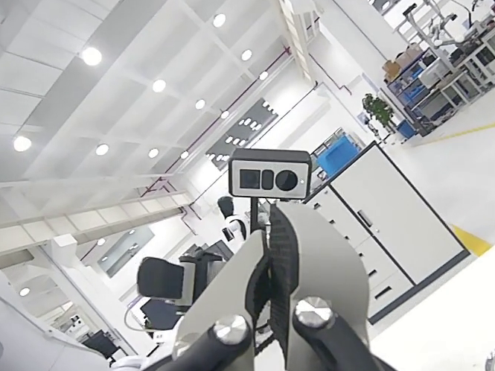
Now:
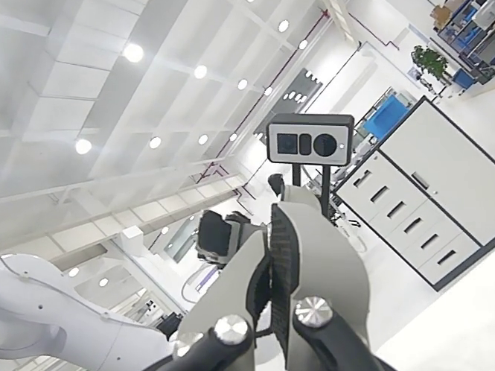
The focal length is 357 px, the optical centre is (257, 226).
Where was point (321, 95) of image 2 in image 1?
[276, 126]
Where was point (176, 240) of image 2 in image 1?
[111, 253]
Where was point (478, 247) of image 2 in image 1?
[412, 285]
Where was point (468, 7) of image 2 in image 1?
[416, 66]
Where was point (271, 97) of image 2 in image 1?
[227, 121]
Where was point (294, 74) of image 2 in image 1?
[251, 102]
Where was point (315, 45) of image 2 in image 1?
[274, 77]
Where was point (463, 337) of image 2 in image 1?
[409, 367]
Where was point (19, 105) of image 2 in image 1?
out of view
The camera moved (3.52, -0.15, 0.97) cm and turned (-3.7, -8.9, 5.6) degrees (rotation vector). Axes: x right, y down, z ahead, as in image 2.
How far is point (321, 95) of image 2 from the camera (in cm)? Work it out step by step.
Match in image 1: (276, 126)
Lens distortion: small
Corrected for the turn = (276, 126) rotated by (3.7, 8.9, -5.6) degrees = (322, 94)
Parallax in x = 322 - 321 = 1 px, too small to triangulate
Depth by eye ~ 688.1 cm
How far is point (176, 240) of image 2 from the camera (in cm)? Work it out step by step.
Match in image 1: (111, 253)
Lens distortion: small
Corrected for the turn = (111, 253) rotated by (3.7, 8.9, -5.6) degrees = (175, 240)
Parallax in x = 175 - 176 = -1 px, too small to triangulate
Depth by eye ~ 683.7 cm
